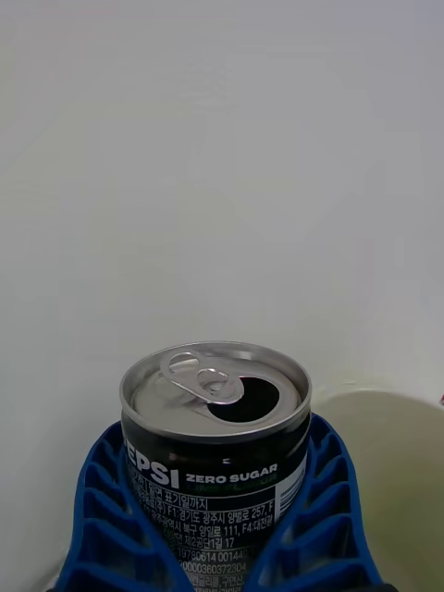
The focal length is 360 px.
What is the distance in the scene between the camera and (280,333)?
314 millimetres

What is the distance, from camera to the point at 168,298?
9.23 inches

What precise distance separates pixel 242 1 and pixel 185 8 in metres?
0.041

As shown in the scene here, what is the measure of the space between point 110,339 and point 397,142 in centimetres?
31.2

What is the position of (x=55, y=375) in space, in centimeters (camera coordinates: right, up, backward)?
(-9.3, -4.3, -20.4)

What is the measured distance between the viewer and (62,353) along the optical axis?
0.202m

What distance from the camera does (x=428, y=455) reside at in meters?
0.383

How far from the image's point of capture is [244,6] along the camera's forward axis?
21.2 centimetres

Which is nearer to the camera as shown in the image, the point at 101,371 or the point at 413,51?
the point at 101,371

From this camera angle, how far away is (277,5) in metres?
0.225

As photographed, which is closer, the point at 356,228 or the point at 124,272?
the point at 124,272

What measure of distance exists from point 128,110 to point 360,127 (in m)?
0.205

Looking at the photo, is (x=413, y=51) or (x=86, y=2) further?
(x=413, y=51)

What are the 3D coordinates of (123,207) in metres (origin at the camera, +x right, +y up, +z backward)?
(-0.054, 0.050, -0.200)

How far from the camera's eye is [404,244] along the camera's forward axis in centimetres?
39.4

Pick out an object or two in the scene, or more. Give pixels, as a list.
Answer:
- can (216,443)

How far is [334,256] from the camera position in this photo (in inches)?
12.92

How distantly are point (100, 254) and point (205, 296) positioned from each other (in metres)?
0.080
